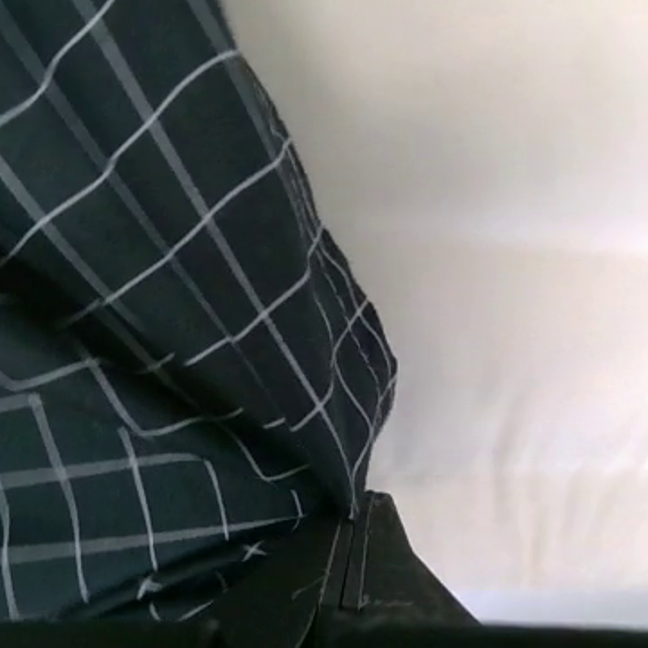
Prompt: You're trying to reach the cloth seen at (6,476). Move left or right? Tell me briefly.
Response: Left, as far as I can tell.

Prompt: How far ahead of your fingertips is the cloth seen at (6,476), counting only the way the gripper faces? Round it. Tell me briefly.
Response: 0.03 m more.

